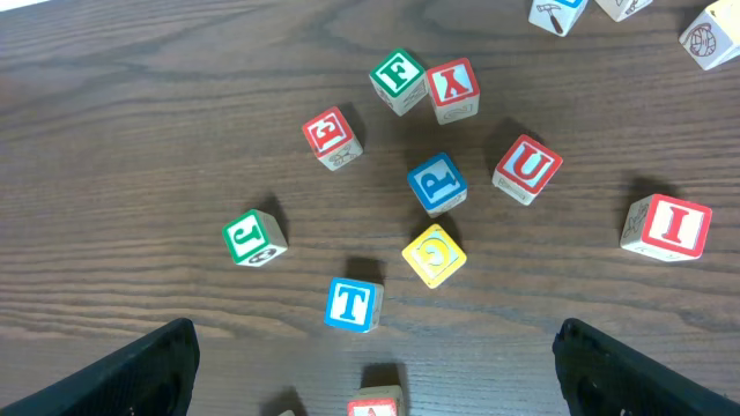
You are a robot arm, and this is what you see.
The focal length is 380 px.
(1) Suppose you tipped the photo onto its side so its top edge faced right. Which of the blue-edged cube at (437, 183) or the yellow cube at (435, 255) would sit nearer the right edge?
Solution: the blue-edged cube
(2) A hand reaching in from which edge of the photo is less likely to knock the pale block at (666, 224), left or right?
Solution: left
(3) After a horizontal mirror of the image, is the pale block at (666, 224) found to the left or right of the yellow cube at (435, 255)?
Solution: left
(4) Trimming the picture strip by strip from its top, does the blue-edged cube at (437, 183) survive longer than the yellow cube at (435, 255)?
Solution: no
